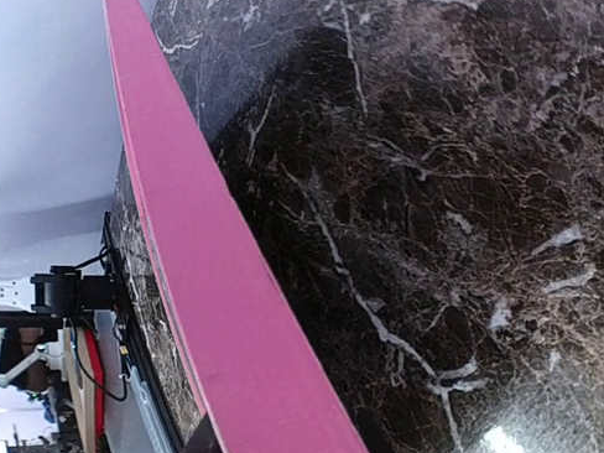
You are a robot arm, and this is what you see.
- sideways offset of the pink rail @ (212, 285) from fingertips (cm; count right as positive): -1.5
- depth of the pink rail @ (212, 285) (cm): 7.9
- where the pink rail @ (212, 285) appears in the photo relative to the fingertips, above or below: above
